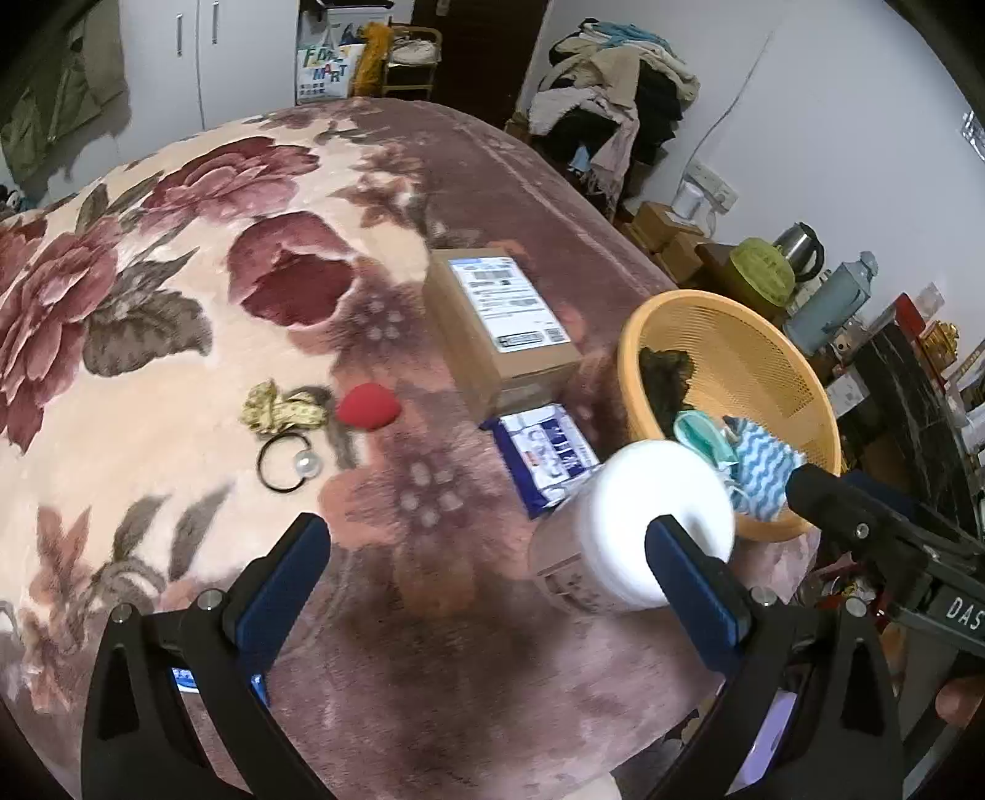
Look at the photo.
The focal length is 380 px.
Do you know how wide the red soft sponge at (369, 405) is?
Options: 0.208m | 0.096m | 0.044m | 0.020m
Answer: 0.044m
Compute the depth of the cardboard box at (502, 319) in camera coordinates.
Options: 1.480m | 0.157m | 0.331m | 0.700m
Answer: 0.331m
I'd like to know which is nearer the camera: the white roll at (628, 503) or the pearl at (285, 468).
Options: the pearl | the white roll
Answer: the white roll
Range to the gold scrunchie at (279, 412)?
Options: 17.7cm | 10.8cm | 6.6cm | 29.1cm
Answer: 29.1cm
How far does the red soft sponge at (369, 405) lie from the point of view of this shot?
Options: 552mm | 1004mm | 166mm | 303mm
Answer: 303mm
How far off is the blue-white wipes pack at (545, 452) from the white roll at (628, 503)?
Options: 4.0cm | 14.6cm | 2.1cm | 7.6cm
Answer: 14.6cm
